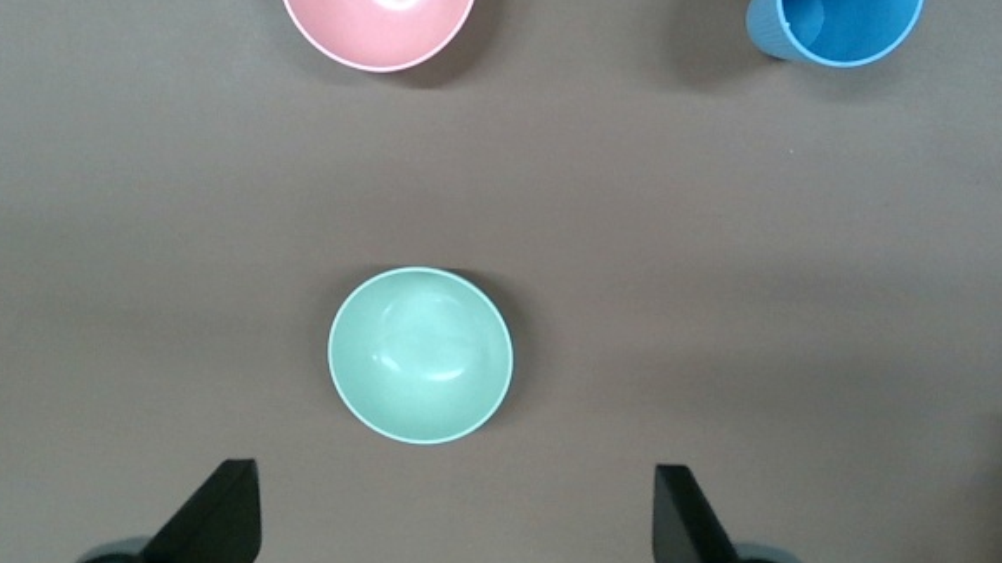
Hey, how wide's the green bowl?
0.139 m
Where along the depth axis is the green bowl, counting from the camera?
0.536 m
